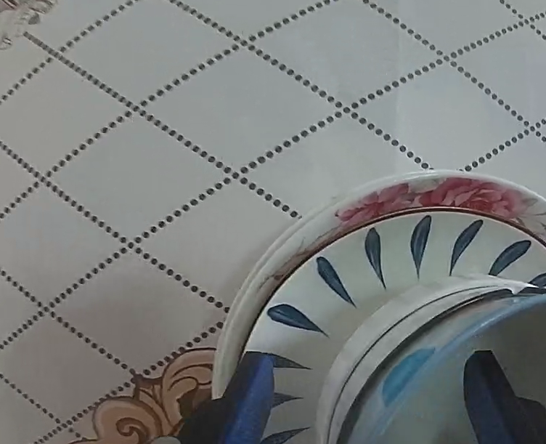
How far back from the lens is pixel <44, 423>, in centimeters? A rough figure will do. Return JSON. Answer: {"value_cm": 22}
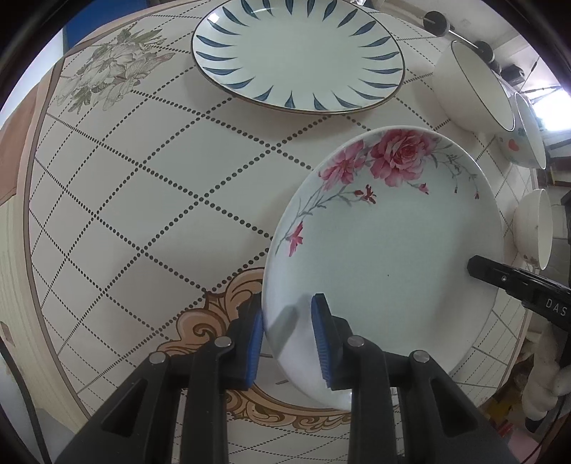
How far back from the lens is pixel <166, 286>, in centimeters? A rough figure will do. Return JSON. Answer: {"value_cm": 14}
